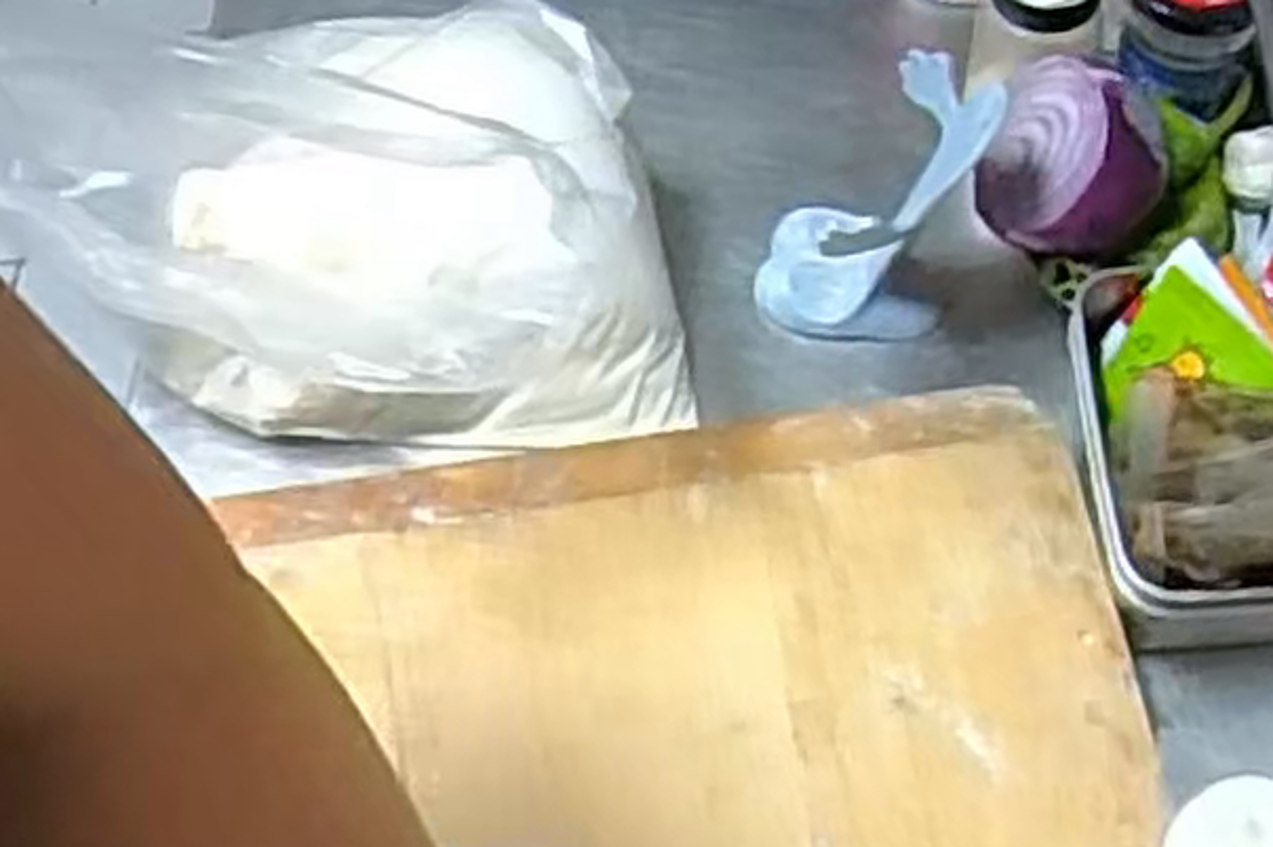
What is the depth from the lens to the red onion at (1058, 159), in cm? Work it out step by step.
Edges: (1074, 56), (1074, 262)
True size across the line of sight ≈ 8.0 cm
Size in pixels = 262 - 56 = 206 px
Focal length ≈ 1580 px
Depth = focal length · true size / size in pixels = 1580 · 8.0 / 206 = 61.4 cm
